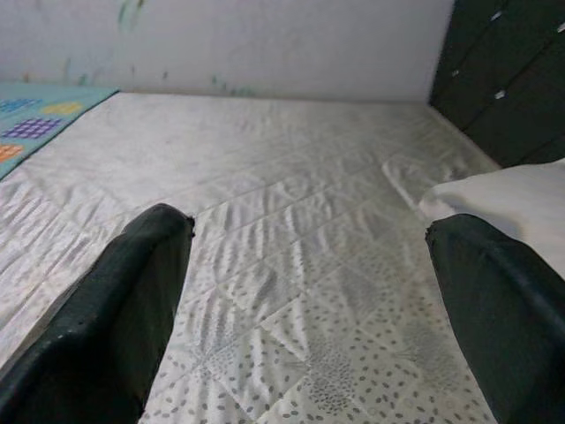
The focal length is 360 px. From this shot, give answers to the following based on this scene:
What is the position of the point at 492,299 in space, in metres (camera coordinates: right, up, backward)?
(0.043, -0.019, -0.075)

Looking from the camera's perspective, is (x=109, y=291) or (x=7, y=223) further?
(x=7, y=223)

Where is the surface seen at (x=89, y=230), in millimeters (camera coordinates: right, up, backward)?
(-369, -43, -679)

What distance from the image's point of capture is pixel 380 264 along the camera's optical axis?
641 millimetres

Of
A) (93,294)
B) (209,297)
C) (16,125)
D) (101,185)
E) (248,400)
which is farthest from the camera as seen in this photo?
(16,125)

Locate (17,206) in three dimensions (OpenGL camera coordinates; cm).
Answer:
(-54.8, 0.3, -73.6)

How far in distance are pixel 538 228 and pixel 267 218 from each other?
0.456 meters

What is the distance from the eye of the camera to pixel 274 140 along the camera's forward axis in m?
1.070

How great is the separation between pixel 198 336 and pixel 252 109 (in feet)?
3.081

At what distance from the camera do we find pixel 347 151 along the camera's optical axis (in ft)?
3.380

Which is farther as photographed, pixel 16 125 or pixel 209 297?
pixel 16 125

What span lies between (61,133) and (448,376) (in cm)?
111.2

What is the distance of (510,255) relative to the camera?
7.4 cm

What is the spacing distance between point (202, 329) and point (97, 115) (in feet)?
3.105

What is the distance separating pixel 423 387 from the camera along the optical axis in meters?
0.454

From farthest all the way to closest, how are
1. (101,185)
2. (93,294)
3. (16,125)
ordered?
(16,125)
(101,185)
(93,294)

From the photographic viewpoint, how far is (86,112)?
117.3 centimetres

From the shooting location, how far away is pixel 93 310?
57 millimetres

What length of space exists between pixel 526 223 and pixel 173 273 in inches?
23.22

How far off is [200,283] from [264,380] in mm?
193

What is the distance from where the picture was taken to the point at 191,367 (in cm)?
45.8

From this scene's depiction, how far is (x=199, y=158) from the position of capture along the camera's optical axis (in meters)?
0.946

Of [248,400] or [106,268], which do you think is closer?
[106,268]
